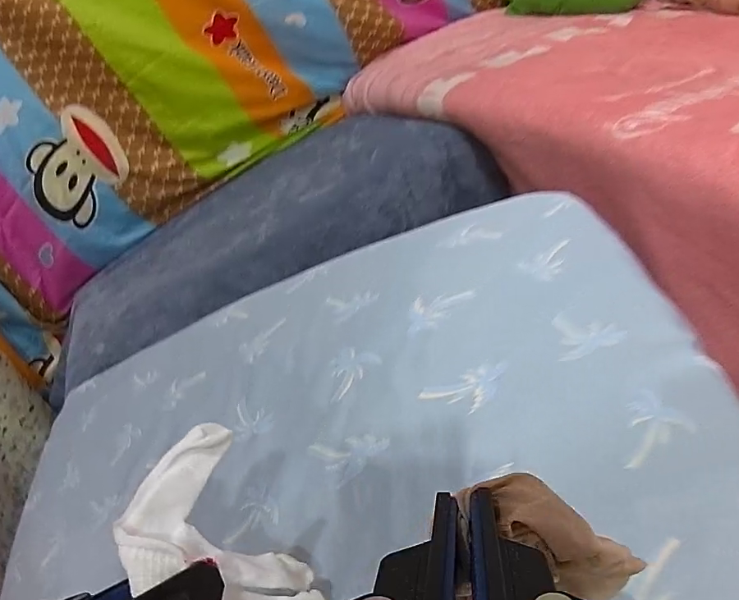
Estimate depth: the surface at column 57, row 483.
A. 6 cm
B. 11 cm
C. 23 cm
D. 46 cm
D
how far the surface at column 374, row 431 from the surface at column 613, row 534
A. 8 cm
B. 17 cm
B
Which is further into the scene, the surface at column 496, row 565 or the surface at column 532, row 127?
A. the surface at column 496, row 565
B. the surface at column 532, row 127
B
